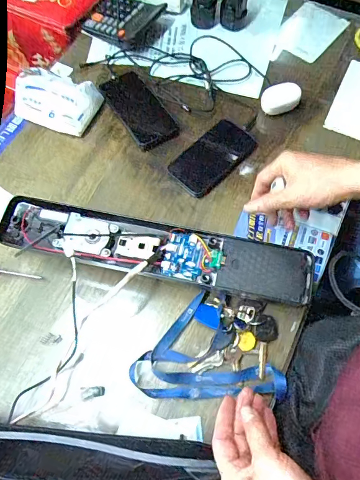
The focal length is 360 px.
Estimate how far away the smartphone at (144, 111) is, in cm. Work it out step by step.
Edge pixels: (115, 77), (164, 142)
True size across the line of sight: about 14.4 cm
Apparent size = sqrt((164 - 115)^2 + (142 - 77)^2) = 81 px
Distance from the camera = focal length * true size / apparent size = 360 * 14.4 / 81 = 64.0 cm
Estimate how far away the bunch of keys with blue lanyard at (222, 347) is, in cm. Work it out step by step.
Edge pixels: (128, 375), (284, 375)
True size across the line of sight: about 20.1 cm
Apparent size = 284 - 128 = 156 px
Distance from the camera = focal length * true size / apparent size = 360 * 20.1 / 156 = 46.4 cm
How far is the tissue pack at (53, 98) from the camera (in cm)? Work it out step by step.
Edge pixels: (15, 79), (103, 103)
True size across the line of sight: about 15.4 cm
Apparent size = sqrt((103 - 15)^2 + (103 - 79)^2) = 91 px
Distance from the camera = focal length * true size / apparent size = 360 * 15.4 / 91 = 60.9 cm
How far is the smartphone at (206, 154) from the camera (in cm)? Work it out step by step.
Edge pixels: (181, 185), (243, 130)
True size across the line of sight: about 13.4 cm
Apparent size = sqrt((243 - 181)^2 + (185 - 130)^2) = 83 px
Distance from the camera = focal length * true size / apparent size = 360 * 13.4 / 83 = 58.1 cm
